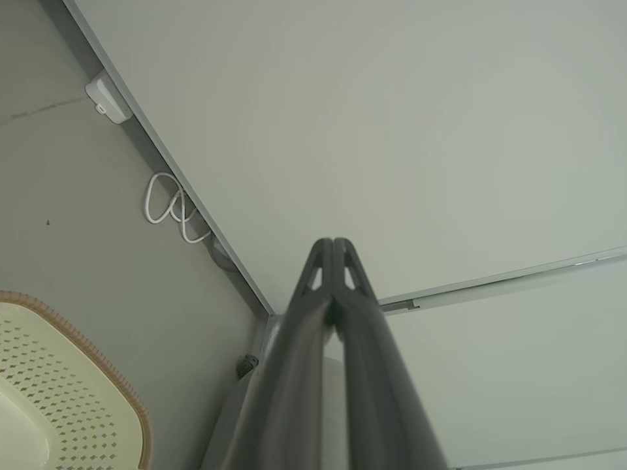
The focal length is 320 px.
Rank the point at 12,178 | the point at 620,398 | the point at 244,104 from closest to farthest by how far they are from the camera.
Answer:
the point at 12,178, the point at 244,104, the point at 620,398

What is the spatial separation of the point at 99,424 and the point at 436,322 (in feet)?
2.701

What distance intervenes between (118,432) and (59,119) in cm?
53.7

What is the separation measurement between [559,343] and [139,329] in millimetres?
1136

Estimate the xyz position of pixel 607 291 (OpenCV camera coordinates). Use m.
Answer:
(0.800, 0.156, 0.783)

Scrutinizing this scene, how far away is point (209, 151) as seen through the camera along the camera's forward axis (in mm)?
719

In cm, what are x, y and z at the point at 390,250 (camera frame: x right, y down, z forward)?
(20.2, 4.2, 81.4)

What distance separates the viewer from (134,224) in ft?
2.283

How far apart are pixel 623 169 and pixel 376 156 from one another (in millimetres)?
540

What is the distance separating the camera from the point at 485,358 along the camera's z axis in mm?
992

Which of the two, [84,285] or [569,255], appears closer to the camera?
[84,285]

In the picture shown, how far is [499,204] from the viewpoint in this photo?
2.302ft

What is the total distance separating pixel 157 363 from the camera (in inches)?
25.91

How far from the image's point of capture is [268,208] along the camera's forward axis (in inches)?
30.95

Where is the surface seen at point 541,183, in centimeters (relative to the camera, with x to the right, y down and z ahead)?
(51.0, -11.6, 65.9)

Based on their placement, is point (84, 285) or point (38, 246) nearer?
point (38, 246)

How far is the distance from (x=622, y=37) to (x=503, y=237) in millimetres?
456

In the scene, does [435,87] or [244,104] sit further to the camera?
[244,104]

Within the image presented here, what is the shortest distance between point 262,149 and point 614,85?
71.0 centimetres

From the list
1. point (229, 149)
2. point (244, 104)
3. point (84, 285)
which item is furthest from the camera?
point (229, 149)

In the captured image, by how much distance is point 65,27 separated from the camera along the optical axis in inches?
25.44

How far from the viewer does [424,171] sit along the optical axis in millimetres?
681

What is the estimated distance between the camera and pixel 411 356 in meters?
1.013
